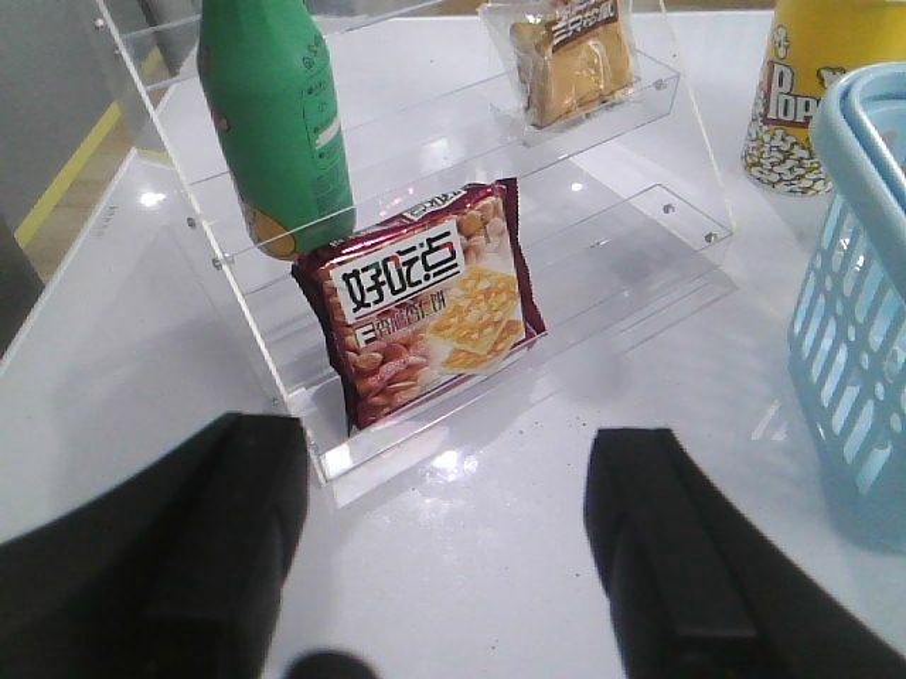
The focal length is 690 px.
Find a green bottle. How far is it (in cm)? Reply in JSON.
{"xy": [265, 74], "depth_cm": 33.3}
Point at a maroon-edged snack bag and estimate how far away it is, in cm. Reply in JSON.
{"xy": [422, 303], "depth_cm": 40.6}
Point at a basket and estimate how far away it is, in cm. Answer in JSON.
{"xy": [847, 328], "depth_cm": 37.8}
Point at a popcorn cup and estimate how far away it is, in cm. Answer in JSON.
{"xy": [823, 38], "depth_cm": 49.9}
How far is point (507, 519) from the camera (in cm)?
40.3
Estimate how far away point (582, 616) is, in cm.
36.5
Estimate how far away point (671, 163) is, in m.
0.639
